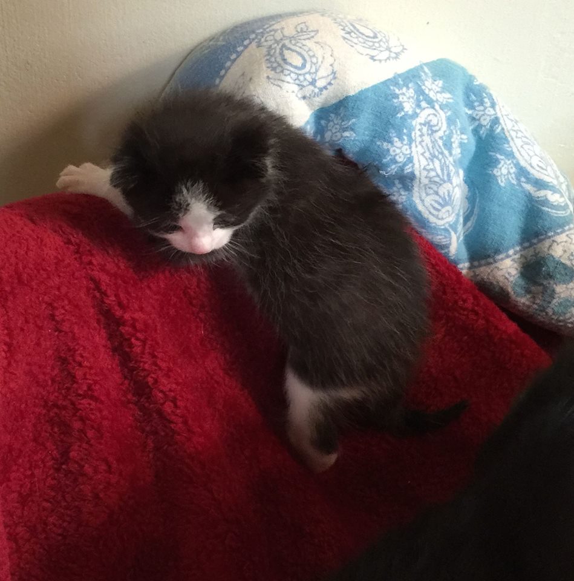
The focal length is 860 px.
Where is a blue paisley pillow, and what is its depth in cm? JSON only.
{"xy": [414, 144], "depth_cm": 30.7}
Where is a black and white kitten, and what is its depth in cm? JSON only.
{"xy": [284, 253], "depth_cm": 28.3}
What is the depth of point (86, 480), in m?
0.26
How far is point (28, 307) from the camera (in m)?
0.27
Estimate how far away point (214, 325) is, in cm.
29.7
